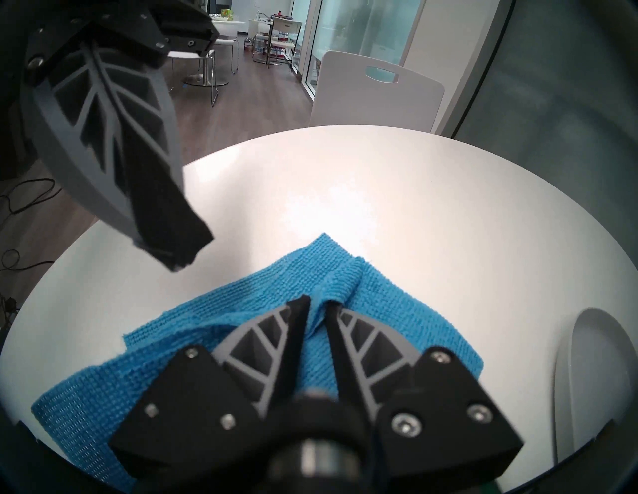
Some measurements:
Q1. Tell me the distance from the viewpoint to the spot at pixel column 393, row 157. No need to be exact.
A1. about 29 centimeters

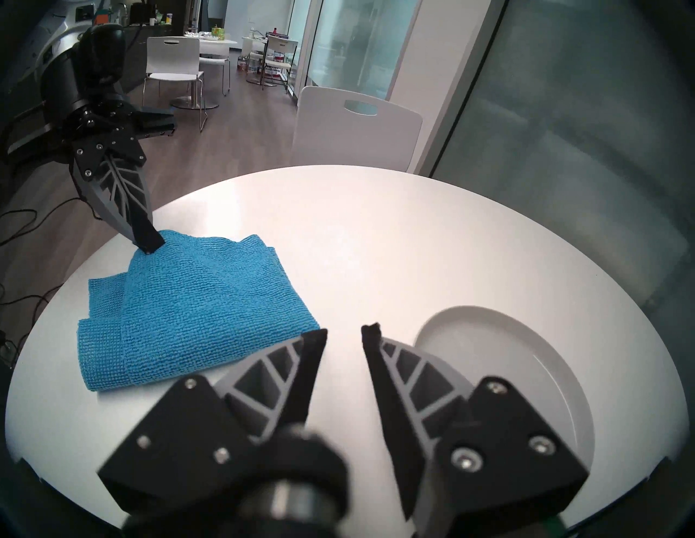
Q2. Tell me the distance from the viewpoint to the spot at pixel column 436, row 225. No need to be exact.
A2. about 40 centimeters

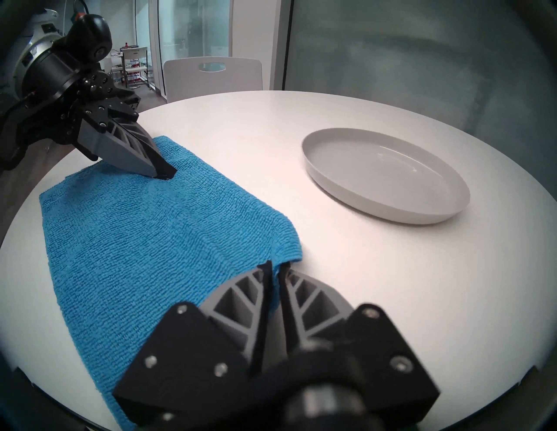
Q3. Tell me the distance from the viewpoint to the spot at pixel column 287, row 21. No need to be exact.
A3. about 92 centimeters

